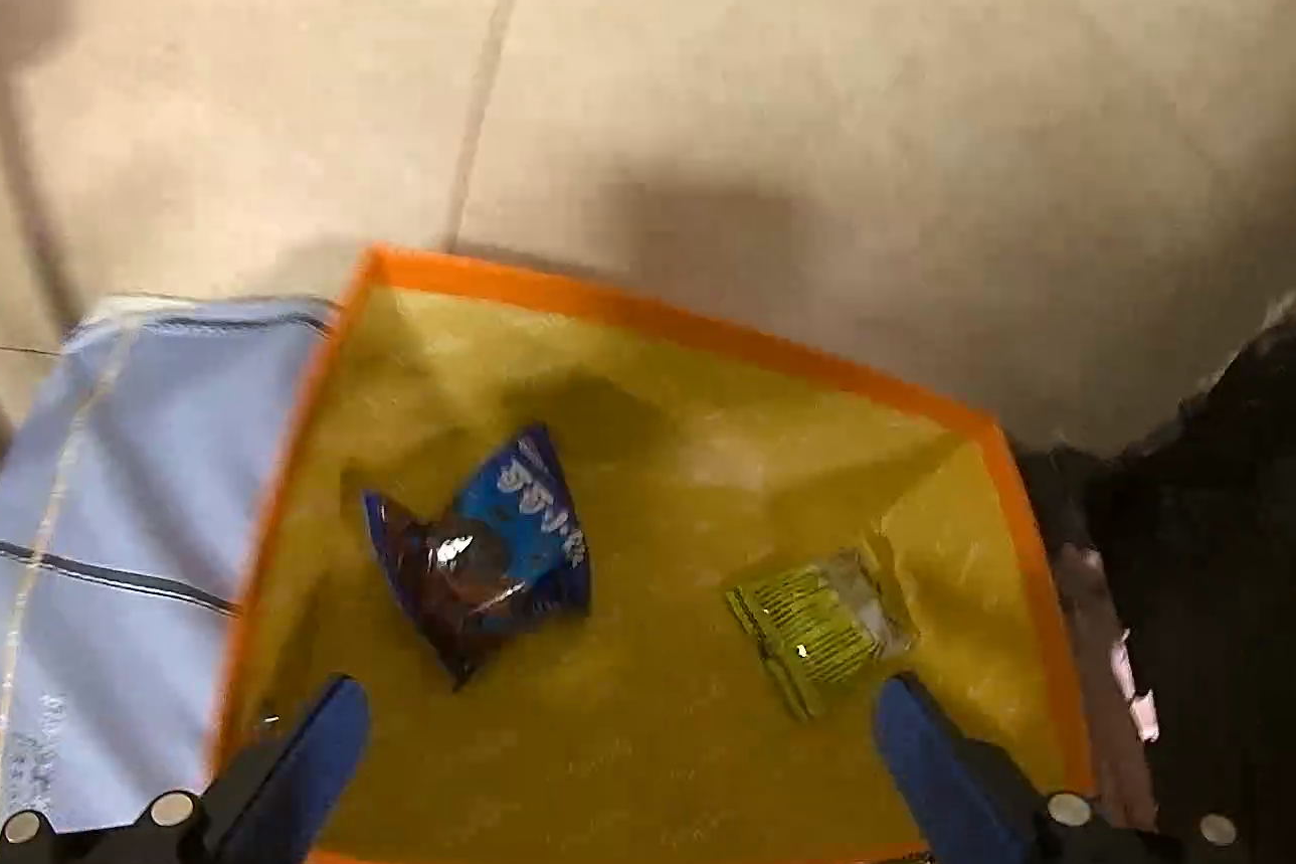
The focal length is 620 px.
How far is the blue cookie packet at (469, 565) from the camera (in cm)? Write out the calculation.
True size: about 8.9 cm
Edge pixels: (393, 595), (579, 522)
Size in pixels = sqrt((579 - 393)^2 + (595 - 522)^2) = 200 px
Depth = focal length * true size / size in pixels = 620 * 8.9 / 200 = 27.6 cm
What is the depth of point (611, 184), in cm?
26.6
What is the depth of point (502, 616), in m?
0.26
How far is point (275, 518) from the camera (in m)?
0.16
